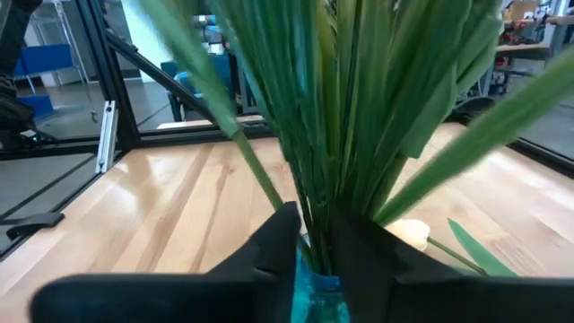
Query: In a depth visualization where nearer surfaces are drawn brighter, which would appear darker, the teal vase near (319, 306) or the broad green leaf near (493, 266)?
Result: the broad green leaf
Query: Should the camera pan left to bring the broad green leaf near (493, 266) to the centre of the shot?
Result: no
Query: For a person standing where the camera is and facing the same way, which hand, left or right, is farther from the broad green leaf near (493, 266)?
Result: left
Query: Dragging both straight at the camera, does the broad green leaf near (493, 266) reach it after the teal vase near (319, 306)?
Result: yes
